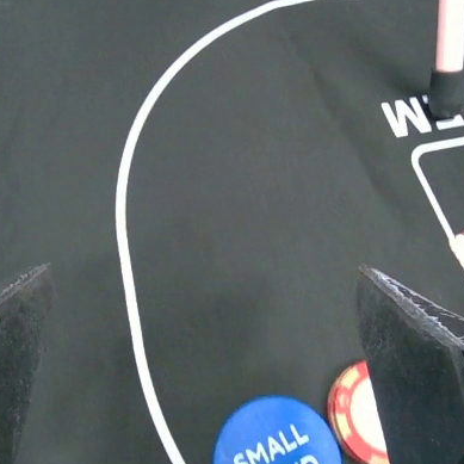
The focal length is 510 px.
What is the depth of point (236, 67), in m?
0.295
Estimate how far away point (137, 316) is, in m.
0.219
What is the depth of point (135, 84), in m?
0.286
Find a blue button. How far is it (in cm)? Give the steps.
Position in the image: (276, 445)
Opposite edges: (218, 438), (334, 438)
Size in pixels = 334 - 218 = 116 px
True size ≈ 4.4 cm
Distance = focal length · true size / size in pixels = 510 · 4.4 / 116 = 19.3 cm
